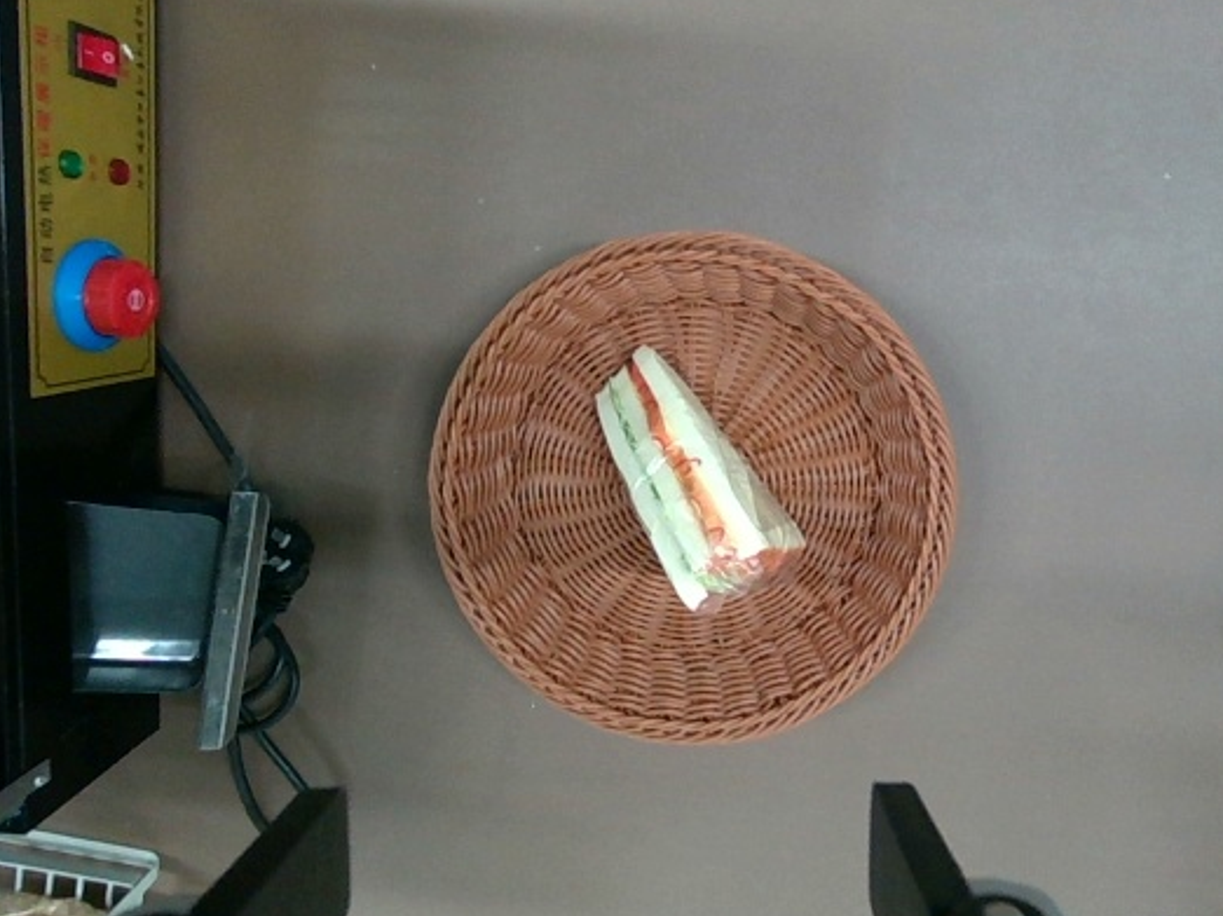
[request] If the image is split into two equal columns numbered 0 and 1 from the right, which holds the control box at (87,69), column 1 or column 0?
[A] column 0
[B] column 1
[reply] B
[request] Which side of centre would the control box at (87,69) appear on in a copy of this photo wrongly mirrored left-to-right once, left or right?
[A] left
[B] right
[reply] B
